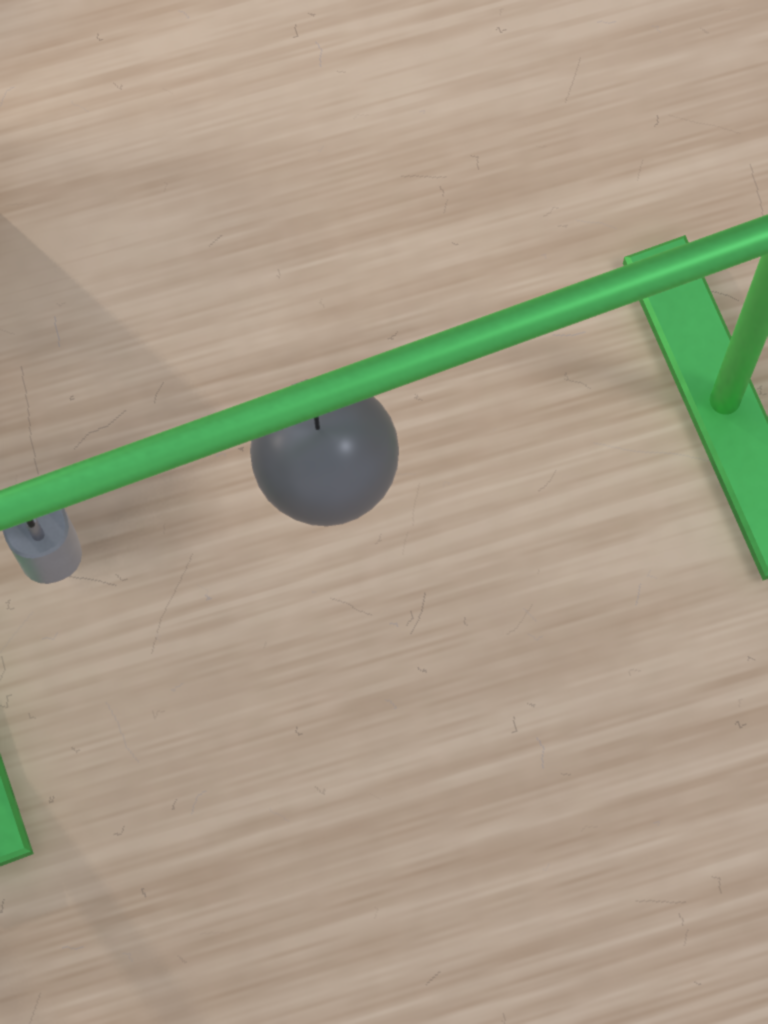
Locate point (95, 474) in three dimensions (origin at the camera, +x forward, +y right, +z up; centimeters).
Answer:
(79.3, -10.1, 1.3)

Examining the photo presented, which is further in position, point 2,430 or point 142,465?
point 2,430

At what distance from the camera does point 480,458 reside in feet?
3.315

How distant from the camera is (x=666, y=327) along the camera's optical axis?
1014 millimetres

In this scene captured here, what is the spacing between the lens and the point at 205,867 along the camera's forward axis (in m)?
0.960

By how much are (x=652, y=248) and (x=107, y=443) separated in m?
0.261

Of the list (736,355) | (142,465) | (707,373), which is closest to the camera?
(142,465)

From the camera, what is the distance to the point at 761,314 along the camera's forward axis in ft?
2.914

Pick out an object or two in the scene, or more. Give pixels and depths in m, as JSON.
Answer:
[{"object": "plug", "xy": [46, 547], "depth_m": 0.836}]

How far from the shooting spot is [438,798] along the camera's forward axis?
0.967 m

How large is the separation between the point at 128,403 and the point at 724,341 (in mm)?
268

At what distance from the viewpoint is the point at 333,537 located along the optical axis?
1.001 metres

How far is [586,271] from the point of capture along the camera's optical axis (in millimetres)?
1035

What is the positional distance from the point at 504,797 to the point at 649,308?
22.9cm

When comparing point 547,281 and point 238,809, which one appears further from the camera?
point 547,281

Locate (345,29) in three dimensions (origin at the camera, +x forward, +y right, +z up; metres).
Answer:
(1.073, -0.018, 0.228)

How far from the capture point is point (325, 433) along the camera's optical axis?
2.749 ft

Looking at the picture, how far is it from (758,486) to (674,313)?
0.289ft
